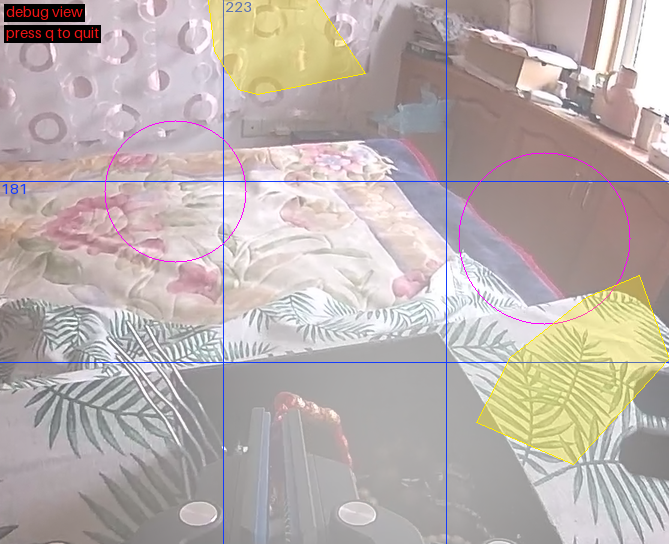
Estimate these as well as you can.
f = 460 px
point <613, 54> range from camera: 152 cm
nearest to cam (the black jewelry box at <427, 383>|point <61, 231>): the black jewelry box at <427, 383>
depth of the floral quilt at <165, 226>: 91 cm
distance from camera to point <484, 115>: 166 cm
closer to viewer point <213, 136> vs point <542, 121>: point <542, 121>
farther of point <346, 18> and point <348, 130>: point <348, 130>
